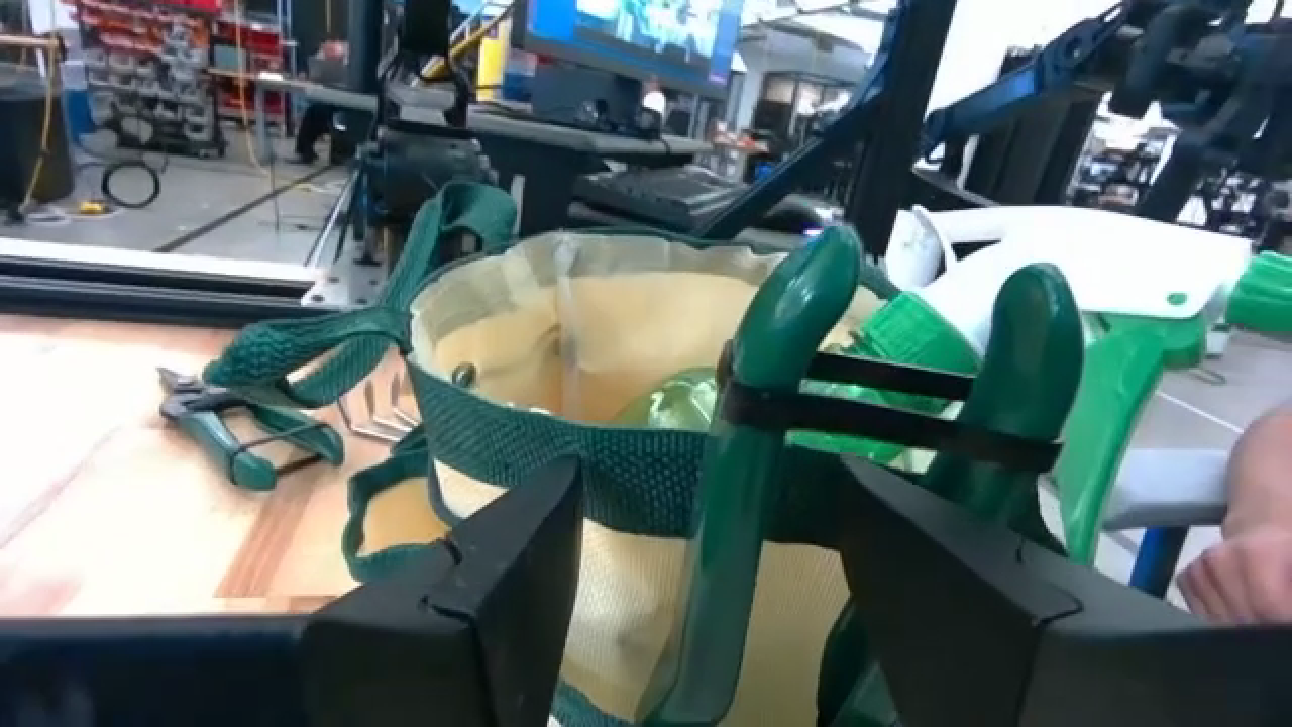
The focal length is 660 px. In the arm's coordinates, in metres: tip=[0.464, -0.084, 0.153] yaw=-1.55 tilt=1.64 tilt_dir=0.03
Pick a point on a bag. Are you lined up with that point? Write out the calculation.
Bag: pixel (562, 320)
Where the gripper would land if it went straight down: below the image
Gap right in the image ≈ -0.040 m
Gap up in the image ≈ 0.113 m
Image right, in the arm's axes = (cos(yaw), sin(yaw)) = (cos(-1.55), sin(-1.55)) = (0.021, -1.000)
Image up, in the arm's axes = (-sin(yaw), cos(yaw)) = (1.000, 0.021)
Move = gap right × image right + gap up × image up = -0.040 × (0.021, -1.000) + 0.113 × (1.000, 0.021) = (0.112, 0.042) m
New position = tip + move = (0.464, -0.084) + (0.112, 0.042) = (0.576, -0.042) m
Distance to move = √(0.112² + 0.042²) = 0.120 m
Lined up (within 0.02 m)? 0.120 ≥ 0.02, so no
